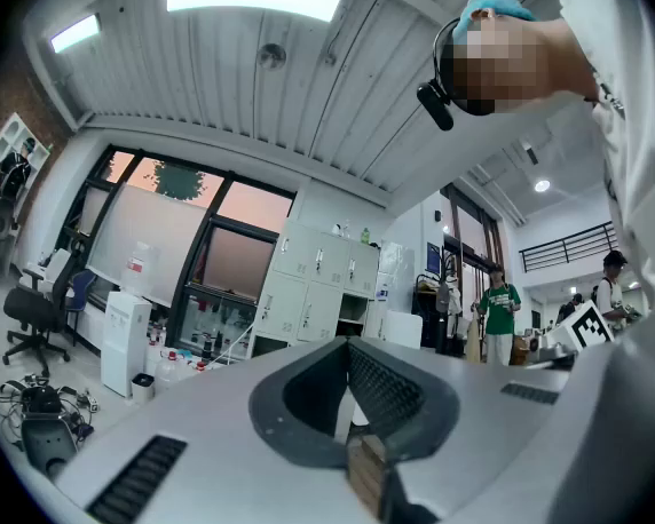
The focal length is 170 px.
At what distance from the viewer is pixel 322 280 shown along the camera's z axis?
135.5 centimetres

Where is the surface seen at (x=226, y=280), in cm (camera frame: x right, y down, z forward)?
(-115.7, 22.1, 183.9)

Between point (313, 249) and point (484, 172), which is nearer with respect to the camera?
point (313, 249)

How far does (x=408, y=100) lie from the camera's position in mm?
1034

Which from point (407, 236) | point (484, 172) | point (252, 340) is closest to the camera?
point (252, 340)

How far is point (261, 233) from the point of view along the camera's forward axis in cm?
195.7

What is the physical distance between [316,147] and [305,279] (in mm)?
1560

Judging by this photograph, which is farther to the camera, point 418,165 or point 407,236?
point 407,236

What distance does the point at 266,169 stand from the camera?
190.7cm

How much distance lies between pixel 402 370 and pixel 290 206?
7.828ft

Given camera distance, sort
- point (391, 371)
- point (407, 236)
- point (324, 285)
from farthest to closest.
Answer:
point (407, 236)
point (324, 285)
point (391, 371)

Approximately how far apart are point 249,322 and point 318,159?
2.159 metres

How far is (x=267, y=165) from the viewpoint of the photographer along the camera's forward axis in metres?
1.873

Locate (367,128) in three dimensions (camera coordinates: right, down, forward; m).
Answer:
(0.378, -1.345, 1.430)

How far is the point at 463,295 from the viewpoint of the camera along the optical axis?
114.73 inches

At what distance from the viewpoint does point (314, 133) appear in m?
1.614

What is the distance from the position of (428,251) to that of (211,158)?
3335mm

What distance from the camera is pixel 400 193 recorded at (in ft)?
6.713

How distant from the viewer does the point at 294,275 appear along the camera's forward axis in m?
1.301

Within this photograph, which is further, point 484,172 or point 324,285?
point 484,172

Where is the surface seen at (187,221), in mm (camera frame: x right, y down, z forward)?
(-1684, -465, 1743)

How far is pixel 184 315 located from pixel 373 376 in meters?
2.374

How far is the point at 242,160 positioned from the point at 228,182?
1.188 feet
